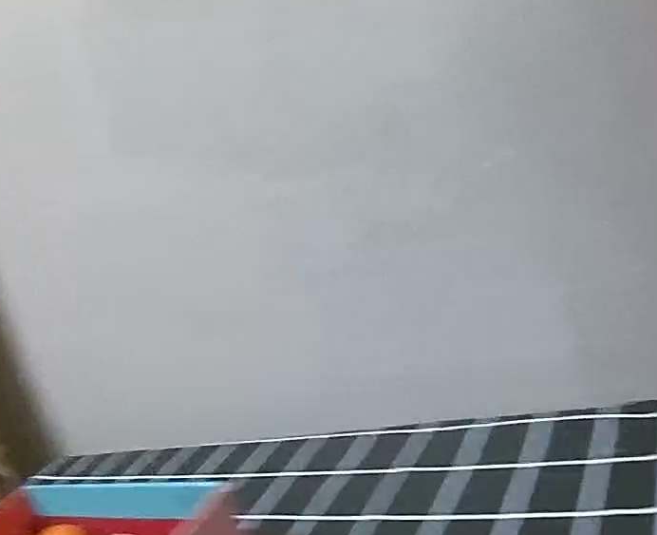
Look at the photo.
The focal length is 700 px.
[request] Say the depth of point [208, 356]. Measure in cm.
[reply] Approximately 56.0 centimetres
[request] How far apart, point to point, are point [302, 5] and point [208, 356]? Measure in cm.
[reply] Approximately 27.9 centimetres
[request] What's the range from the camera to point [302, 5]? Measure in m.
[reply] Approximately 0.450 metres
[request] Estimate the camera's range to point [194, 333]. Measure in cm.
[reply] Approximately 56.0 centimetres
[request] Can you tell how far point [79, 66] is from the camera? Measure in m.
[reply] Approximately 0.543 metres
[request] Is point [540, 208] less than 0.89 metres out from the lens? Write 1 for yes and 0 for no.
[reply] 1
